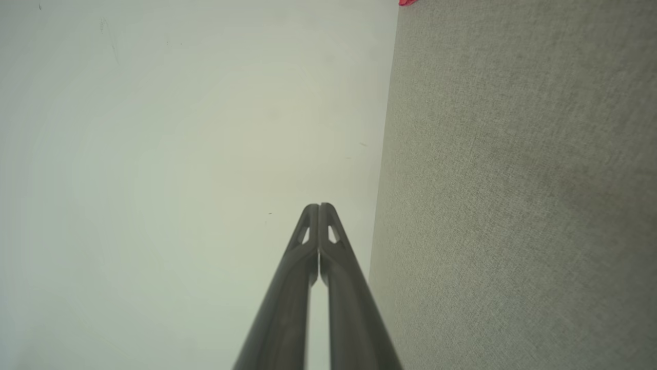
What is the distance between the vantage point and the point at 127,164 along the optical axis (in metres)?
0.497

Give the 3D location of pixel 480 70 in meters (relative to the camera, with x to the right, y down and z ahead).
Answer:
(0.111, -0.098, 0.181)

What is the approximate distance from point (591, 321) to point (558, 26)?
149 millimetres

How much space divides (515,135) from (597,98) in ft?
0.152

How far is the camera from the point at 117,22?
40.3 centimetres

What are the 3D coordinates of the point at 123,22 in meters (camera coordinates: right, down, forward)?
(-0.352, -0.309, 0.406)

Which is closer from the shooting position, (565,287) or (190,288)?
(565,287)

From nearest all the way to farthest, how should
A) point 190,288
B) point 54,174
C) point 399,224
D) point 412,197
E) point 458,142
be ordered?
point 458,142
point 412,197
point 399,224
point 54,174
point 190,288

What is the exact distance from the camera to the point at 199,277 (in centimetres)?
61.8

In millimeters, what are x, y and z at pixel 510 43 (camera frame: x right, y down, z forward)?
(114, -101, 153)

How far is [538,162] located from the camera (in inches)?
5.46

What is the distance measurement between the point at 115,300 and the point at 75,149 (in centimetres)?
38.3

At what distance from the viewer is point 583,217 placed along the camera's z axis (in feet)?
0.383

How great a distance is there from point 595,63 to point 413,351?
32.7cm

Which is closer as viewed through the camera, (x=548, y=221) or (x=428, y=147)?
(x=548, y=221)

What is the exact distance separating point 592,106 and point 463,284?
151 millimetres

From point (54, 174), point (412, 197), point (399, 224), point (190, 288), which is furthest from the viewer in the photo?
point (190, 288)

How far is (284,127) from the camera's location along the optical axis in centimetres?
50.6

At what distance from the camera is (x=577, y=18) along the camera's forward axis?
11.2 cm

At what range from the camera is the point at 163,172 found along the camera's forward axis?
51.2cm

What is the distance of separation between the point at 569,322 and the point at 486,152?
0.113m

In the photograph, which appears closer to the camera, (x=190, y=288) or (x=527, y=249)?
(x=527, y=249)

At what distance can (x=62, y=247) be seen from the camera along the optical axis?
547mm
